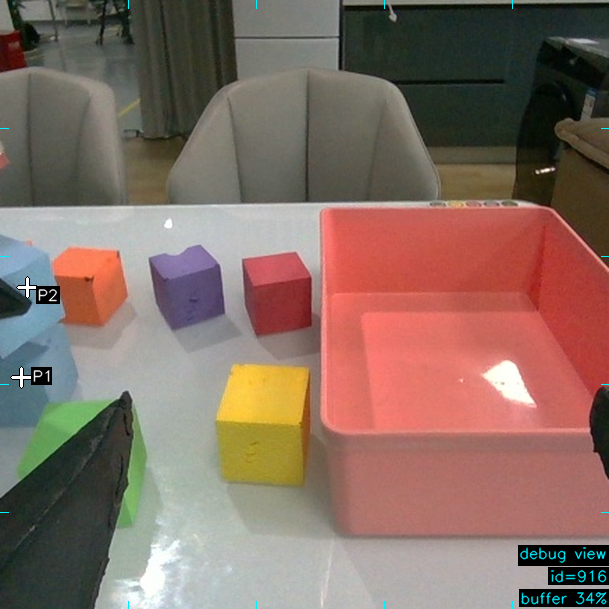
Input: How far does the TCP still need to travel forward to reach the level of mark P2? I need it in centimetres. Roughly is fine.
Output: about 28 cm
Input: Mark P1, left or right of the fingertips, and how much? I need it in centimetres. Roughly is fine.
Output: left 22 cm
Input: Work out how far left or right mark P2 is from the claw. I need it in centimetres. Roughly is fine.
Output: left 21 cm
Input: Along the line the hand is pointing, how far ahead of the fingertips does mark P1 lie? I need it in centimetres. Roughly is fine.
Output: about 26 cm
